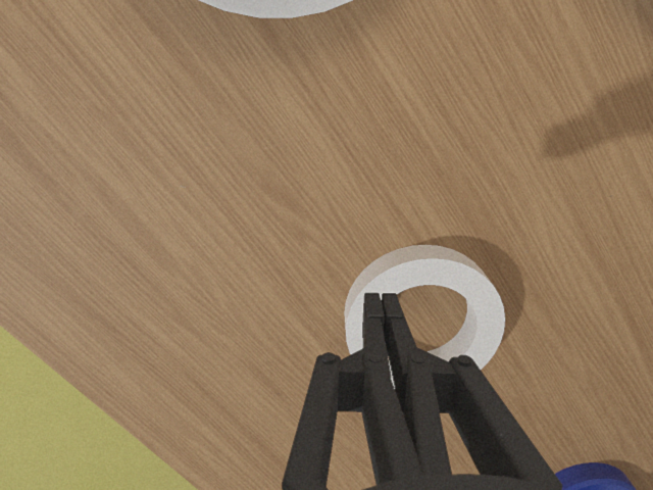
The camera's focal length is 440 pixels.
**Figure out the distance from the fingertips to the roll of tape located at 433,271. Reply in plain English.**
I estimate 0.126 m.

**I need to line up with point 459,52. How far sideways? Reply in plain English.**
About 0.059 m to the right, I think.

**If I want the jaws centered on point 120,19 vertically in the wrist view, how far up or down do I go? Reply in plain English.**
A correction of 0.122 m up.

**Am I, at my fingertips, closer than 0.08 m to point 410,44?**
no

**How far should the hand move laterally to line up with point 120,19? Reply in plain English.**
About 0.146 m to the left.

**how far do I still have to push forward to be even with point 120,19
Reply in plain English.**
That'd be 0.131 m.

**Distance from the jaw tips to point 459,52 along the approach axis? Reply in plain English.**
Around 0.133 m forward.

